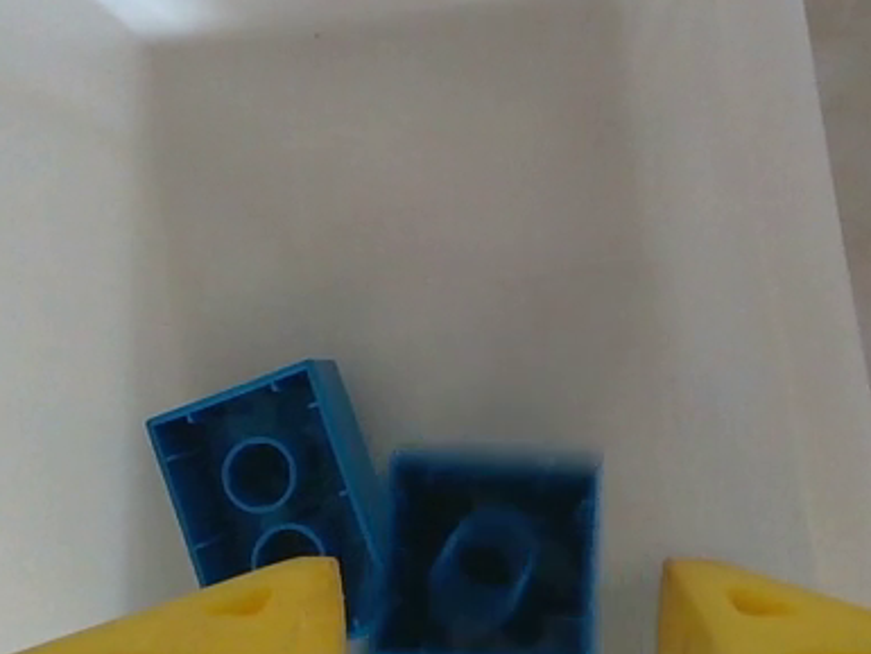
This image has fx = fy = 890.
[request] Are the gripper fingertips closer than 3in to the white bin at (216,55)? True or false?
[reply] False.
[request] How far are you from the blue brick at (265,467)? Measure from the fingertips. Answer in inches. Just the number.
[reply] 3.0
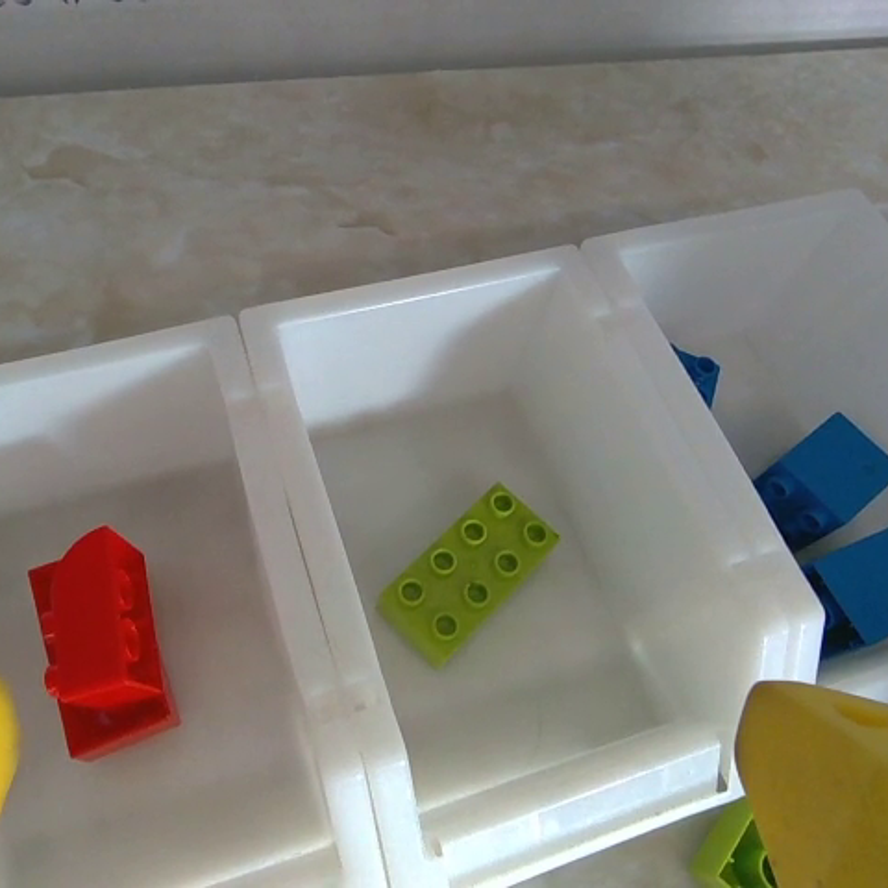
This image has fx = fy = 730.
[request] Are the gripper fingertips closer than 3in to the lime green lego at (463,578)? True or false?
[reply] False.
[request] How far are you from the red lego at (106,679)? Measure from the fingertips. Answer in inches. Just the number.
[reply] 5.3
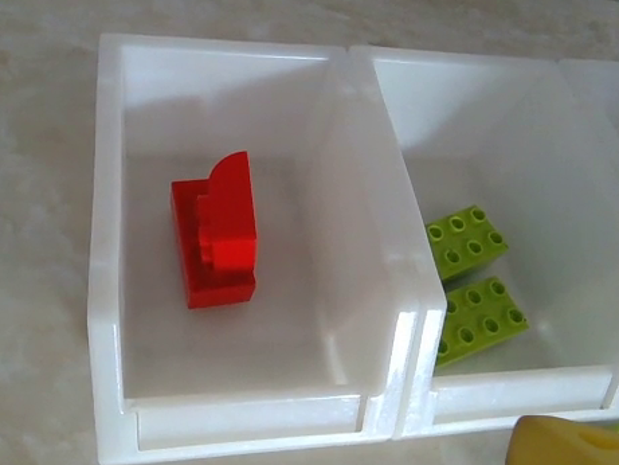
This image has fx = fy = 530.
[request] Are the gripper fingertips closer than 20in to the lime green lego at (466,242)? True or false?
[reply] True.
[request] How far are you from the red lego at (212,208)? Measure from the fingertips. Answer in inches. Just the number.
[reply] 5.8
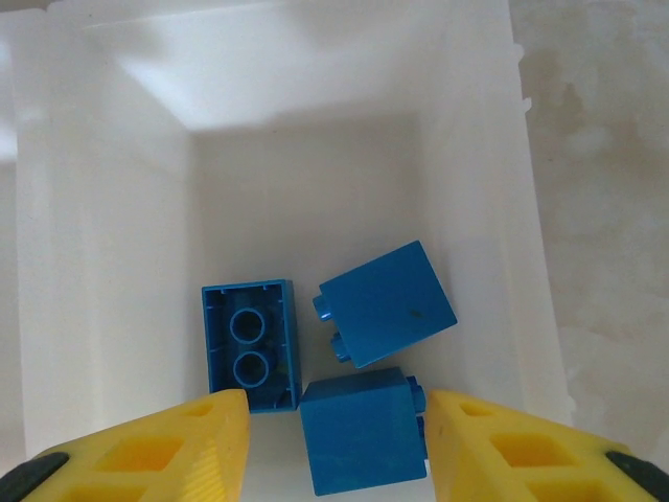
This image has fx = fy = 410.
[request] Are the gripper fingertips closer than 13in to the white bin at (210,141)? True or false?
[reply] True.
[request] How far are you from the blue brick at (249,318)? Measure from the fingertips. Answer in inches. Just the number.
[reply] 2.9
